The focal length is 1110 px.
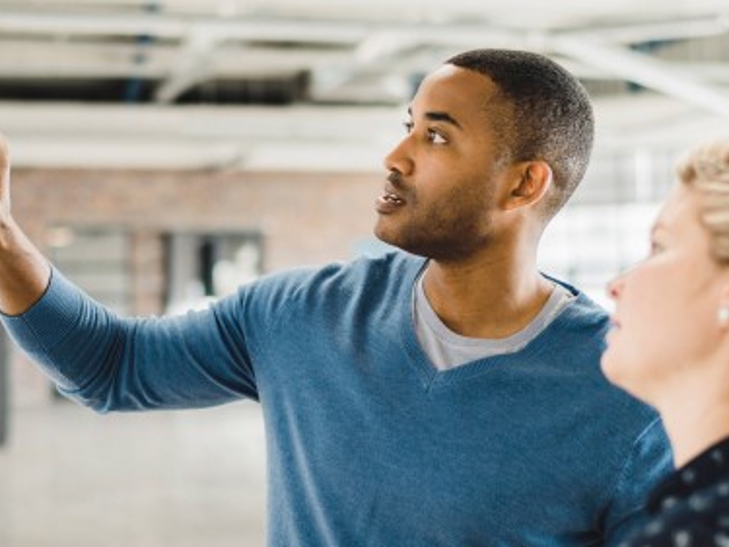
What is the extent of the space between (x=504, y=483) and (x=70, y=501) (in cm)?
613

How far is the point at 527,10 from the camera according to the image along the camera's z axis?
20.7ft

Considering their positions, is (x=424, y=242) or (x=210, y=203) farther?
(x=210, y=203)

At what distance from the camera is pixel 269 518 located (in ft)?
5.27

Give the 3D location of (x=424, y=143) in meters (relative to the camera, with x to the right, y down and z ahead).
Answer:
(0.09, -0.19, 1.61)

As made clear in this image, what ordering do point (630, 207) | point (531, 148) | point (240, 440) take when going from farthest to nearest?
point (630, 207)
point (240, 440)
point (531, 148)

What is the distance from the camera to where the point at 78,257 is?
12656 millimetres

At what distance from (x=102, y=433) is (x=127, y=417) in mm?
938

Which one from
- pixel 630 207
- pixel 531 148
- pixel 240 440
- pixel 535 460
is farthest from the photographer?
pixel 630 207

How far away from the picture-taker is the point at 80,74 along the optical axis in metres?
9.63

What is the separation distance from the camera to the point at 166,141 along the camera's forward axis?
9644 millimetres

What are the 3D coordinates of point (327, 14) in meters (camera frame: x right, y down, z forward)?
(-0.23, -1.63, 7.00)

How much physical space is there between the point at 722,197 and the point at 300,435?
2.30 feet

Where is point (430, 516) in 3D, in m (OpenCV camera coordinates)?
(0.08, 0.31, 1.42)

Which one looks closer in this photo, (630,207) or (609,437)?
(609,437)

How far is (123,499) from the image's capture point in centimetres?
718

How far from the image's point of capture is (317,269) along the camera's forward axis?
1723 mm

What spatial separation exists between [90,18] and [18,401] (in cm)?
764

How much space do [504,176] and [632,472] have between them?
18.3 inches

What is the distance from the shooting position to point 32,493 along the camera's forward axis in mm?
7252

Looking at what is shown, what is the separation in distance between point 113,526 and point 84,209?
21.9ft

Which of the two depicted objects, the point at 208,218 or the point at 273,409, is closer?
the point at 273,409

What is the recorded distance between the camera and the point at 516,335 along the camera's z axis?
152cm
